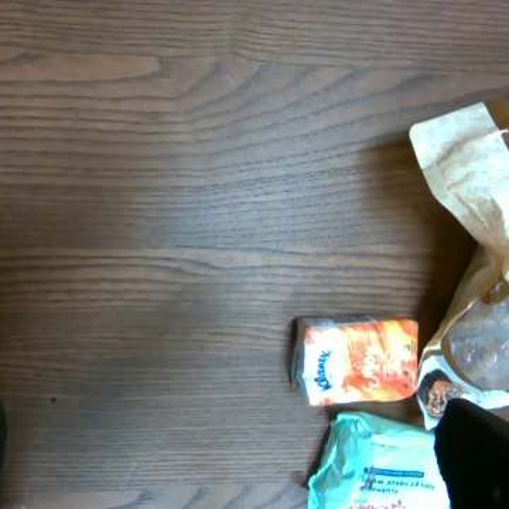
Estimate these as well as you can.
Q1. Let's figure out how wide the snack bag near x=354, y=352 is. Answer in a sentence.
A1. For the snack bag near x=354, y=352, the width is 0.053 metres.

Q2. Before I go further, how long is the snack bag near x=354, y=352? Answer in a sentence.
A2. At full length, the snack bag near x=354, y=352 measures close to 0.079 metres.

